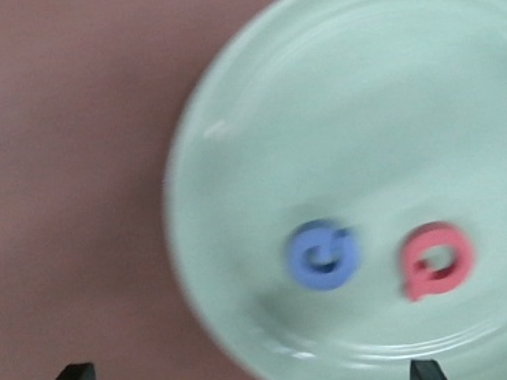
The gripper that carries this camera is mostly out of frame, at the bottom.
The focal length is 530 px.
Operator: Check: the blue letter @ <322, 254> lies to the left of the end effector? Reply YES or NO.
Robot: NO
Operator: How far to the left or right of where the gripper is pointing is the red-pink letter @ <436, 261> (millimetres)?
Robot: Something like 79 millimetres to the right.
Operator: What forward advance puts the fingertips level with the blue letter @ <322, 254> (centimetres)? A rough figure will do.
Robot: About 7 centimetres along the axis.
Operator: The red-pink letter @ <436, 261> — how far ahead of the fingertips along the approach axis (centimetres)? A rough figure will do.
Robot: 8 centimetres along the approach axis.
